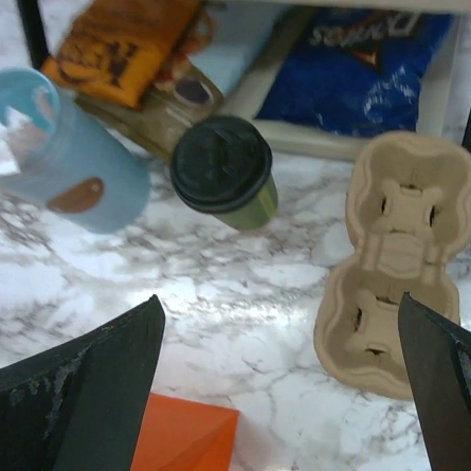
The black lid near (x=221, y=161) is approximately 8.5 cm in width.
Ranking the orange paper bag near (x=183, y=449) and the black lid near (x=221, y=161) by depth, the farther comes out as the black lid.
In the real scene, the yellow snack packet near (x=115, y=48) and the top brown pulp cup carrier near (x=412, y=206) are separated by 35.7 cm, point to point.
